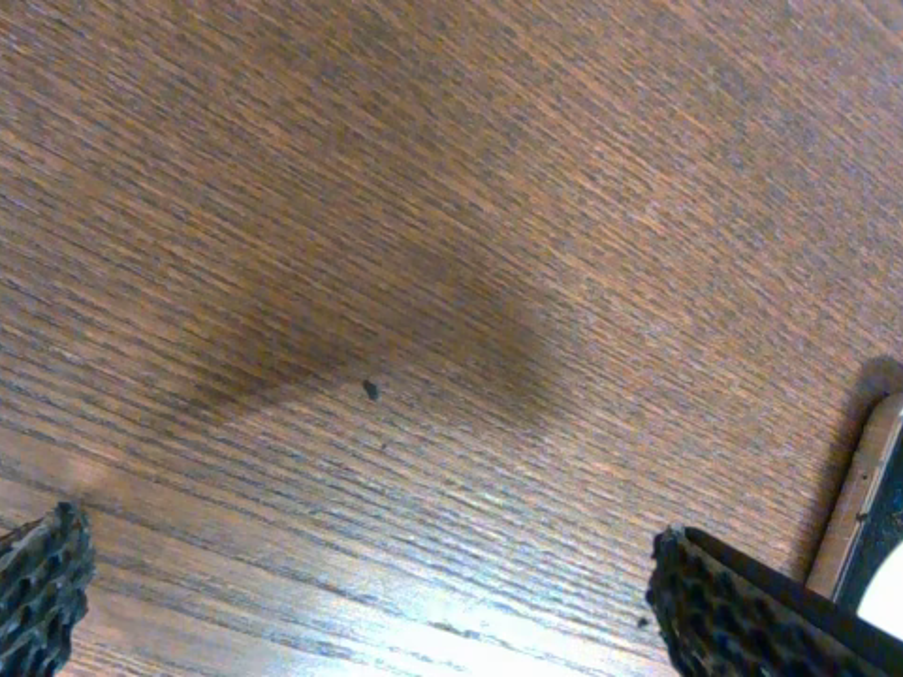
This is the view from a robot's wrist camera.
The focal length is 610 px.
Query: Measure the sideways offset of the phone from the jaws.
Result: Right 11.4 centimetres
